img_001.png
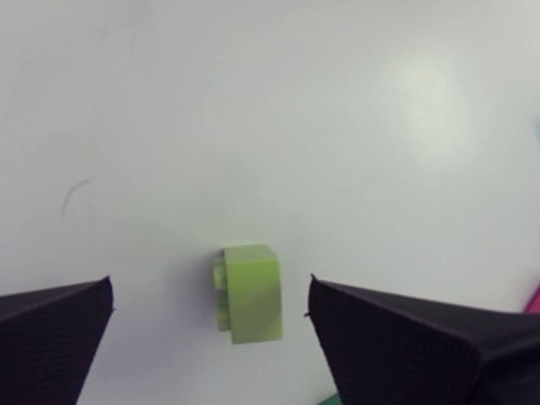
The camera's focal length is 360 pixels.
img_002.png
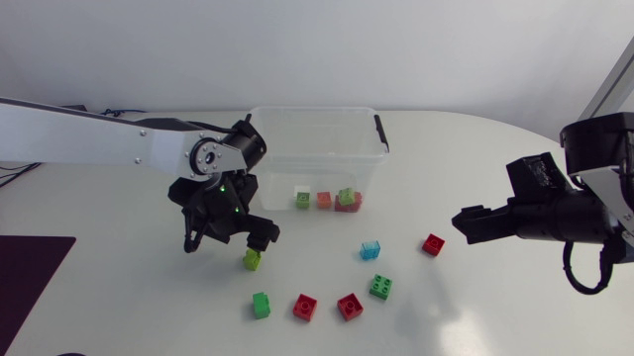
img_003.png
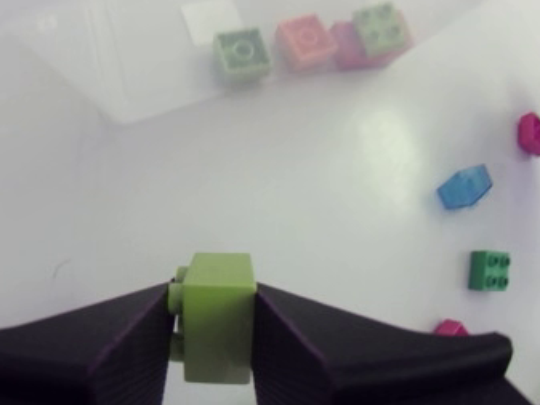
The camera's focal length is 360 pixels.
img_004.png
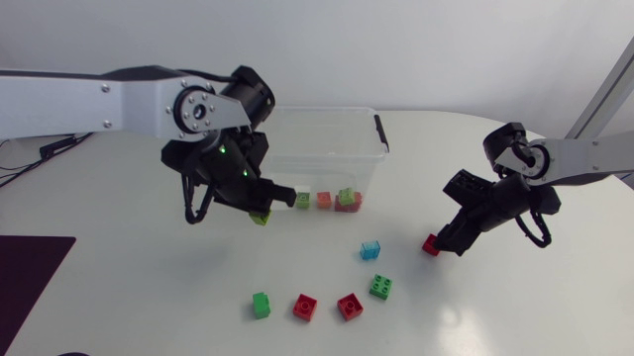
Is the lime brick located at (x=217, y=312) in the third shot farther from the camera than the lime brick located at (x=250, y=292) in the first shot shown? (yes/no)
no
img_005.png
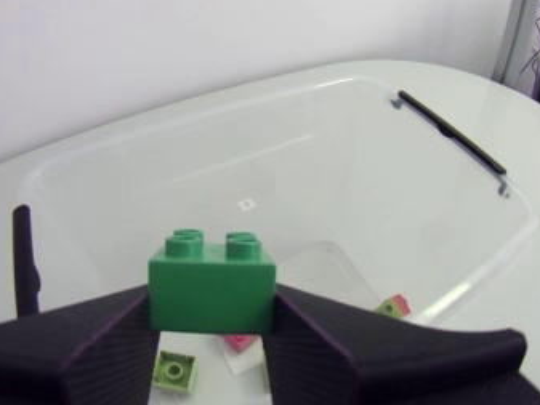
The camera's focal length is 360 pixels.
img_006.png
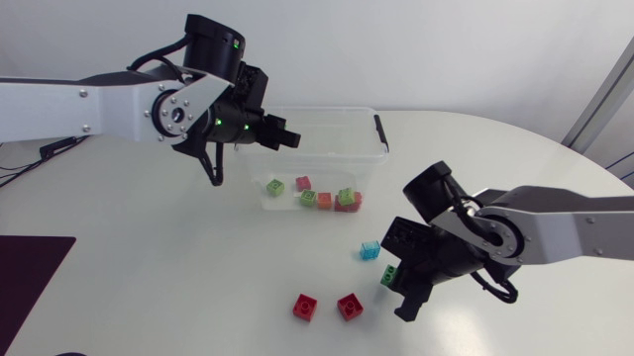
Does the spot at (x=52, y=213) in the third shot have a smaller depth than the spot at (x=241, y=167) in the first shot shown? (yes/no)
no
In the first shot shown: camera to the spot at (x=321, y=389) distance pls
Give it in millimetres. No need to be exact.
~166 mm
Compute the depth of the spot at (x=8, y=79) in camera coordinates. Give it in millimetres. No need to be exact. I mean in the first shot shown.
~135 mm
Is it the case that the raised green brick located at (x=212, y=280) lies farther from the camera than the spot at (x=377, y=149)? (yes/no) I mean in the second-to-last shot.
no
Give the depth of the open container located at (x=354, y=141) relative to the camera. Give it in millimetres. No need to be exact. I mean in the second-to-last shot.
~314 mm
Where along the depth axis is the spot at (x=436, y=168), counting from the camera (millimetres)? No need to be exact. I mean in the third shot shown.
~269 mm
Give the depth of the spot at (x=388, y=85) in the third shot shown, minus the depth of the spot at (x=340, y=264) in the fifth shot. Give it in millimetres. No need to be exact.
-102 mm
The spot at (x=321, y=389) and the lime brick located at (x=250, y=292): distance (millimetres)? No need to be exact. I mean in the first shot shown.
~82 mm
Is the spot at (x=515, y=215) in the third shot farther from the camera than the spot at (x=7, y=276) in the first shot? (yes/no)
yes
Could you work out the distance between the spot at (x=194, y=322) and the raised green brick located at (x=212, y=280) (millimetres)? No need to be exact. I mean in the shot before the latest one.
~13 mm
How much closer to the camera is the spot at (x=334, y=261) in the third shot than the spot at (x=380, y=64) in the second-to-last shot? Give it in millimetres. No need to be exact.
491 mm
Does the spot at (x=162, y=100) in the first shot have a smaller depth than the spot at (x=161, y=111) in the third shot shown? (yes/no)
yes
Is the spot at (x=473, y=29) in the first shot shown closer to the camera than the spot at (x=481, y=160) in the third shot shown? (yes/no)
yes
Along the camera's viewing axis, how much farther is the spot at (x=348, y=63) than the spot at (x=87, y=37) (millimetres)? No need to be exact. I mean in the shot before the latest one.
~286 mm
